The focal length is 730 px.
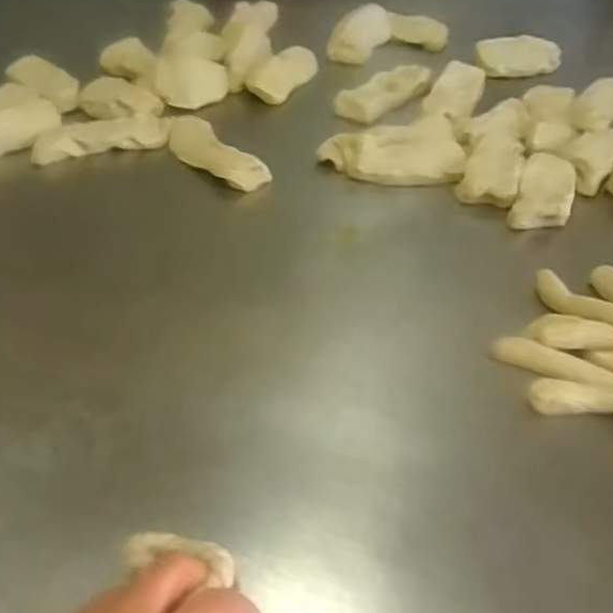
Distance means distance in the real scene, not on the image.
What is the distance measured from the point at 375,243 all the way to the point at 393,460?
0.764 ft

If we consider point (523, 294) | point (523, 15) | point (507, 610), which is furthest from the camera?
point (523, 15)

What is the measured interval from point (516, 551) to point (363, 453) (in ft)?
0.36

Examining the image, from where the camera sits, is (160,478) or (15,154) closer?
(160,478)

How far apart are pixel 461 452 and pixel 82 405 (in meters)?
0.26

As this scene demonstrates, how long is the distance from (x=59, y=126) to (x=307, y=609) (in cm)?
54.1

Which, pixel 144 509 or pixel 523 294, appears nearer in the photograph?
pixel 144 509

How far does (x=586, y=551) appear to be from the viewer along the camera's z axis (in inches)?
18.16

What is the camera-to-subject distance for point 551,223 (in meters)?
0.66

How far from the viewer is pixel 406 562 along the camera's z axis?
445 millimetres

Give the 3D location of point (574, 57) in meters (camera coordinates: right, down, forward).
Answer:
(0.479, -0.448, 1.316)

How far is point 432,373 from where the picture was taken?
55.5cm

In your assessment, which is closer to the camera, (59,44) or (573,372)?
(573,372)

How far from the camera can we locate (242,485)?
47.4 cm

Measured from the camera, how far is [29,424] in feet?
1.57

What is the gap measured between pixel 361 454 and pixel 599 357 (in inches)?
7.63

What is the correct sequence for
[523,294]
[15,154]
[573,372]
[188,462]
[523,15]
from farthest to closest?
[523,15]
[15,154]
[523,294]
[573,372]
[188,462]

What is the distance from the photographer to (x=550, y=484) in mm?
497

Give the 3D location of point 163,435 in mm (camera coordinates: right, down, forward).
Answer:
(-98, 88, 494)

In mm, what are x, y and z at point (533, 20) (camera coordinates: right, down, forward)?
(408, -515, 1312)

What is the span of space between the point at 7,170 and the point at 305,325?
35.5 centimetres

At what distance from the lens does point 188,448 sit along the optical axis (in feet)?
1.60

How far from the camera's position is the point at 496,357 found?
566 mm
